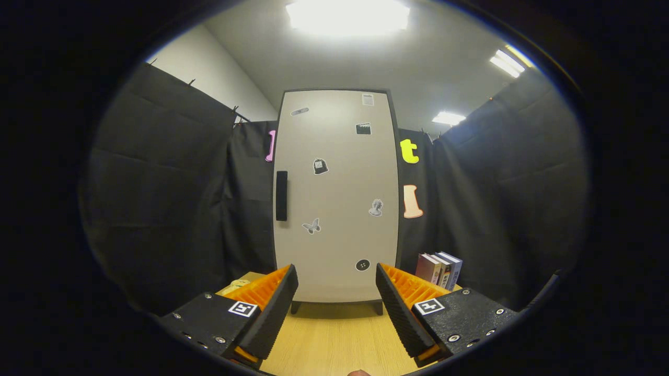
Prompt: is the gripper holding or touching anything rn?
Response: No, the fingers are open and nothing is visible between them in their grasp.

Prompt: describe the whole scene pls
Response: A fisheye view shows a tall beige cabinet-like unit with a dark handle on the left and several stickers on its front. Black curtains hang on both sides, with a few colorful letter-like shapes near the cabinet and some books at lower right. Ceiling lights are on above, and two gripper fingers reach in from the bottom over a light wood-look surface.

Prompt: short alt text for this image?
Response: Wide-angle gripper view of a closed, sticker-covered beige cabinet between black curtains.

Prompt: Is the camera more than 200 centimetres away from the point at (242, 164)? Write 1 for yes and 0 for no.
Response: 0

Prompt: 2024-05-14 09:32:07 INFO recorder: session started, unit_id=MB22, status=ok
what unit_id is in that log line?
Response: The unit_id is MB22.

